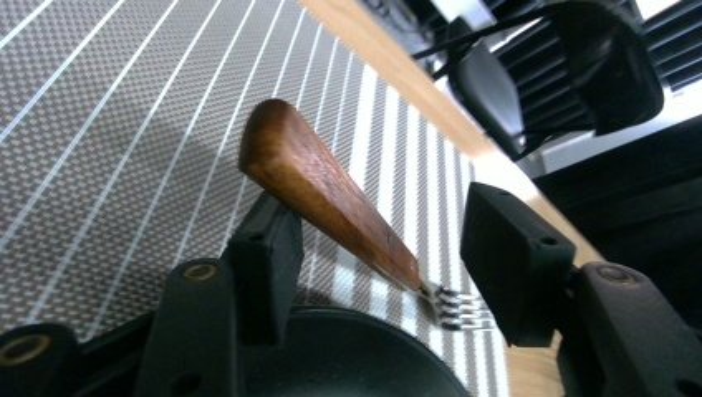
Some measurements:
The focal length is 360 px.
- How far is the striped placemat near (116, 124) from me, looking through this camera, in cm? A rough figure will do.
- It's 11 cm away.
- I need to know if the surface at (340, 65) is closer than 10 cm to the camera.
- no
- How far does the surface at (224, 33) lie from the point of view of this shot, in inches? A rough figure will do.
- Maybe 6 in.
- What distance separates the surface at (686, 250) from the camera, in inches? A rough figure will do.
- That's 49 in.
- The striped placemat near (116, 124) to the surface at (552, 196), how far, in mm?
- Looks like 1554 mm.
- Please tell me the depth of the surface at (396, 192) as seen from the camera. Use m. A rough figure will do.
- 0.21 m.
